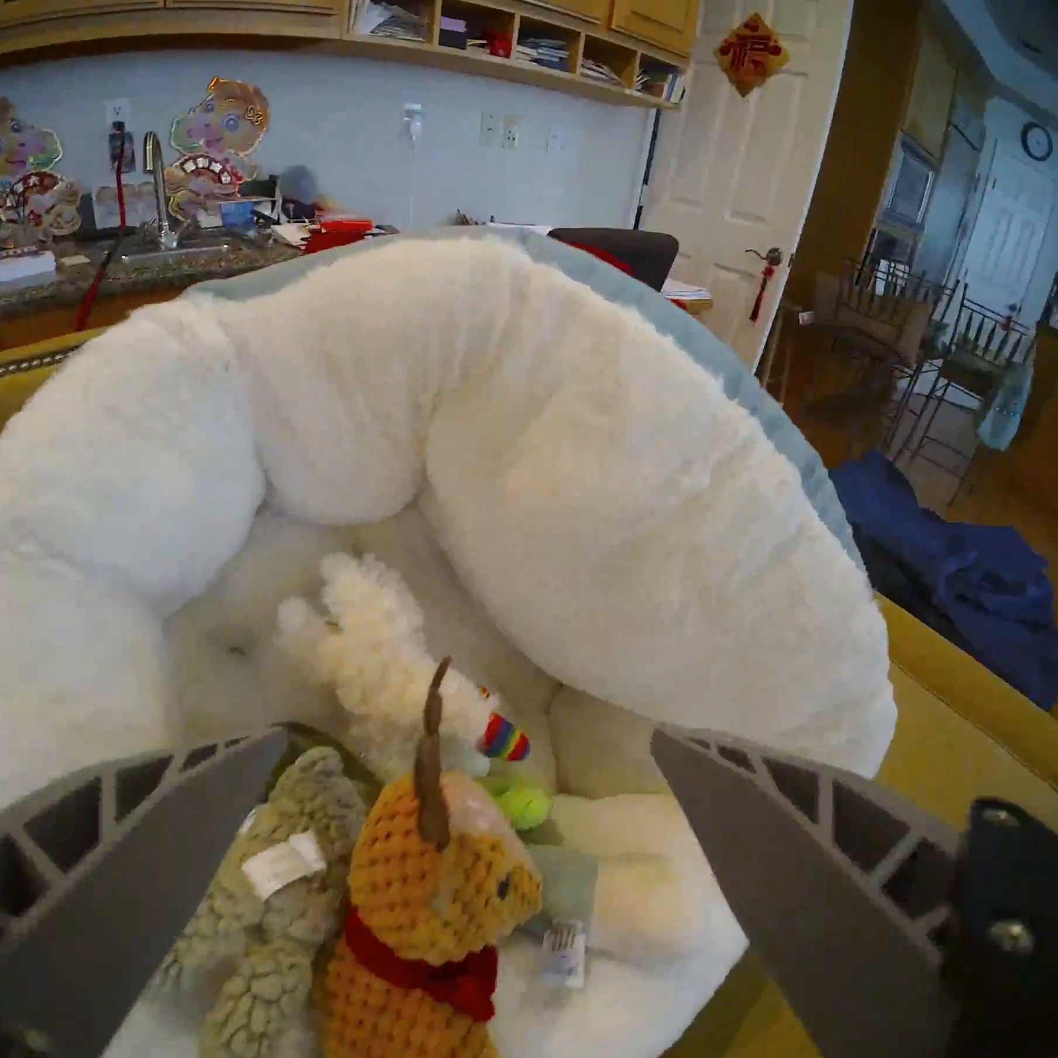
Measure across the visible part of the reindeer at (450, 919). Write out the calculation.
True size ≈ 6.4 cm
Endpoints: (346, 907), (518, 927)
Size in the image = sqrt((518 - 346)^2 + (927 - 907)^2) = 173 px
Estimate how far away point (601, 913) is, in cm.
25.0
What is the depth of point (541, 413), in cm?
25.4
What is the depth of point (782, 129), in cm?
177.6
